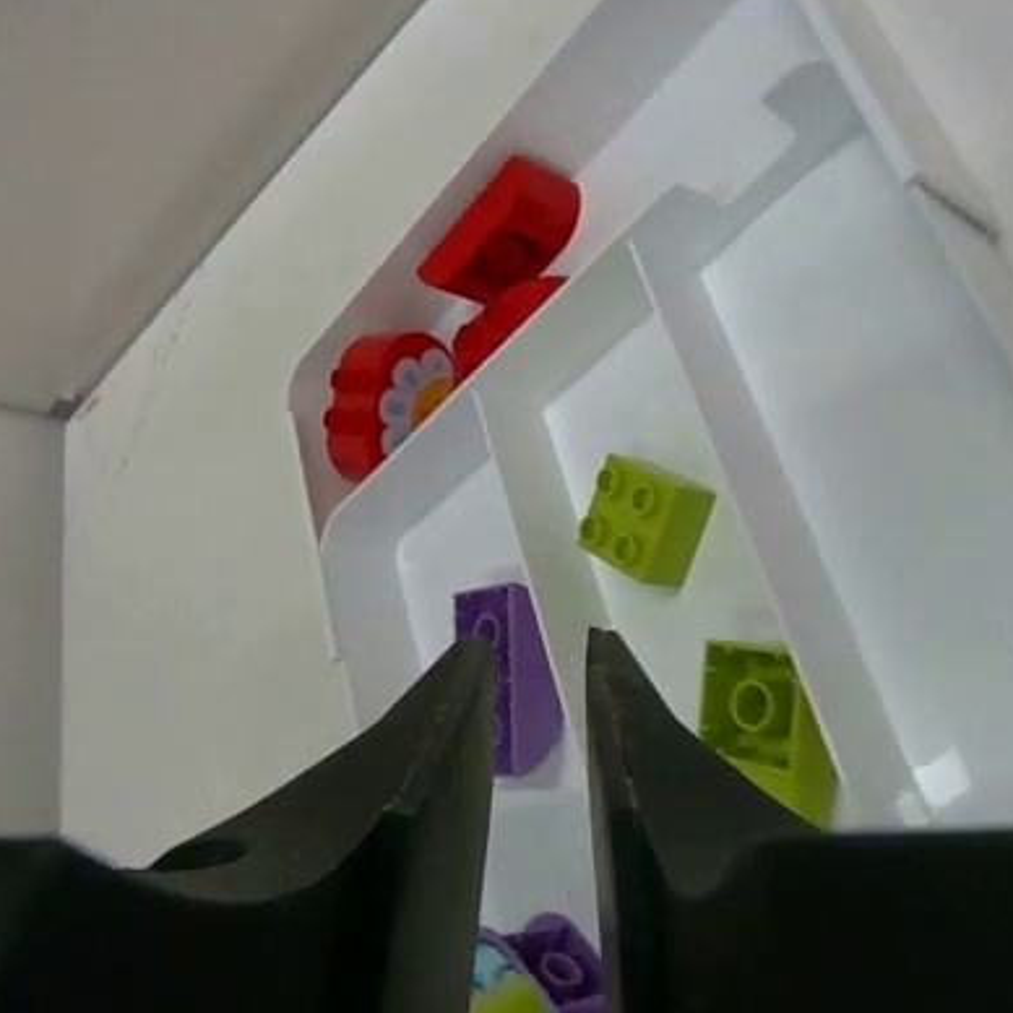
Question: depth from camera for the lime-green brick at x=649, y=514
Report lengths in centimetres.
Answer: 30.4 centimetres

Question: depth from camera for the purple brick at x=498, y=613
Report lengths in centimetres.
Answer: 34.9 centimetres

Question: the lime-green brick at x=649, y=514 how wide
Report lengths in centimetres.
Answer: 3.5 centimetres

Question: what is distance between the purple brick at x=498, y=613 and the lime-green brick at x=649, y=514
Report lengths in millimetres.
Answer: 73 millimetres

